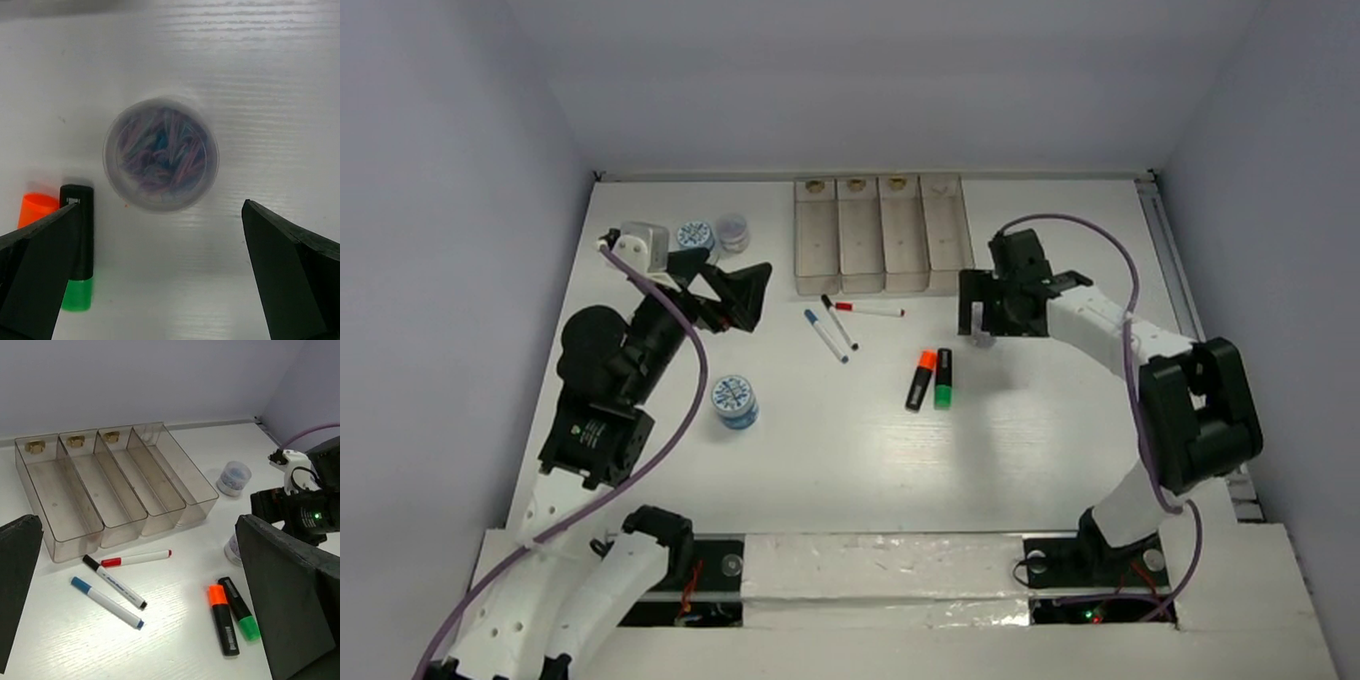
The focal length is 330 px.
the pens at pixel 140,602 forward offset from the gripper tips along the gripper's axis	9 cm
